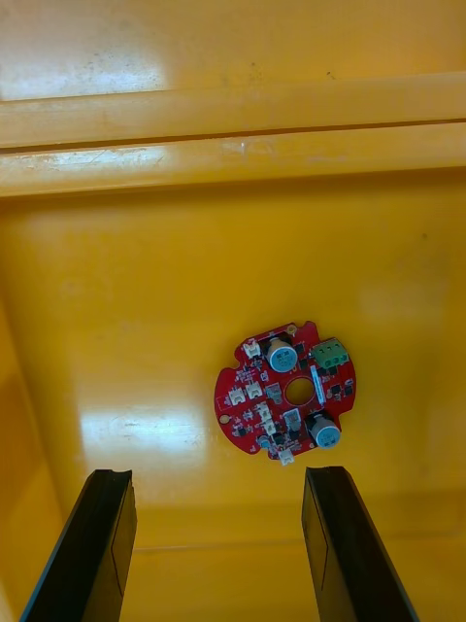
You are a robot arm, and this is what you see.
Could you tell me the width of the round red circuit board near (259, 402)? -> Maybe 3.5 inches.
